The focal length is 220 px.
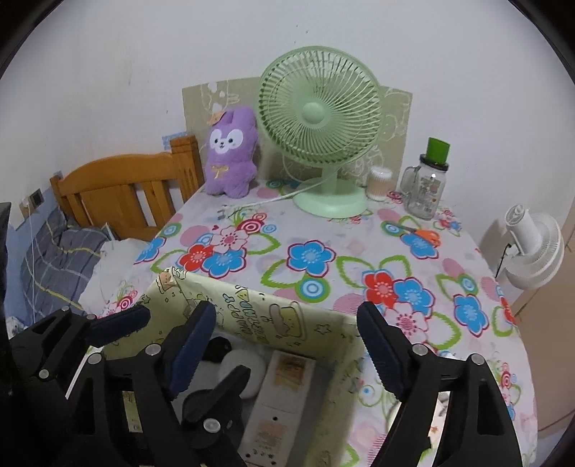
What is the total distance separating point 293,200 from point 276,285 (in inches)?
9.87

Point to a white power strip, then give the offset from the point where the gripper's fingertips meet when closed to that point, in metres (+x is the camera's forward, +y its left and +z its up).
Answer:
(280, 395), offset (0.040, 0.006, -0.100)

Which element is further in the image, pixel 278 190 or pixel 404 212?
pixel 278 190

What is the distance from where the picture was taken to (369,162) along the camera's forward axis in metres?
0.525

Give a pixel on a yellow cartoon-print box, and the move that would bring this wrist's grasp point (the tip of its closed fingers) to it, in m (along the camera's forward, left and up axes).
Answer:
(251, 313), offset (0.062, 0.032, -0.024)

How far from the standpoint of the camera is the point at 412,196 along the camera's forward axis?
0.440 m

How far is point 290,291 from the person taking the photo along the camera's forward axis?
304mm

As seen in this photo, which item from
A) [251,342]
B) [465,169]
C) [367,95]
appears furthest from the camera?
[465,169]

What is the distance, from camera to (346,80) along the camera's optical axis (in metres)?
0.245

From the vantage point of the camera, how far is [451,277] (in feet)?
1.007

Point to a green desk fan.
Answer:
(319, 119)

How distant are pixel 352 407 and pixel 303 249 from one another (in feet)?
0.923

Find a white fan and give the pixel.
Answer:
[531,248]

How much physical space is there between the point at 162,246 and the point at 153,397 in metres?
0.391

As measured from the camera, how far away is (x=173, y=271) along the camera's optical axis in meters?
0.199

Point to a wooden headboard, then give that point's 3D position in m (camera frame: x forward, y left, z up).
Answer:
(129, 190), at (0.627, 0.555, 0.197)

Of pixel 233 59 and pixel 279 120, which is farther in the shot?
pixel 233 59

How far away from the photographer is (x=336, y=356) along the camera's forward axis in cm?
18.2

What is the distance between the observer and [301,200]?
0.474 m

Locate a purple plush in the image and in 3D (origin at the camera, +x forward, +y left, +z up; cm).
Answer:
[231, 155], at (46.2, 12.2, 20.7)

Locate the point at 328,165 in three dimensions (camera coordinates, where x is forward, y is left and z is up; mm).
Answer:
(373, -77, 144)

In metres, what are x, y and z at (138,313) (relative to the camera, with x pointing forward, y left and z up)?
(0.129, 0.107, -0.049)

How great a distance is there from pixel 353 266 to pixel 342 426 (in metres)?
0.263
